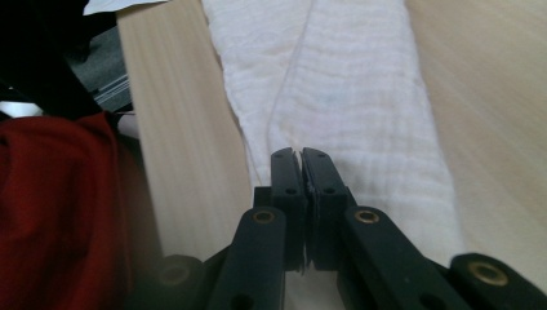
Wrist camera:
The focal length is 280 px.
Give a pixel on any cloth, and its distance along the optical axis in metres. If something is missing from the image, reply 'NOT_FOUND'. (336, 97), 0.136 metres
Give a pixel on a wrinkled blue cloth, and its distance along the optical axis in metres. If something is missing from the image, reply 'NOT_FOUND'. NOT_FOUND
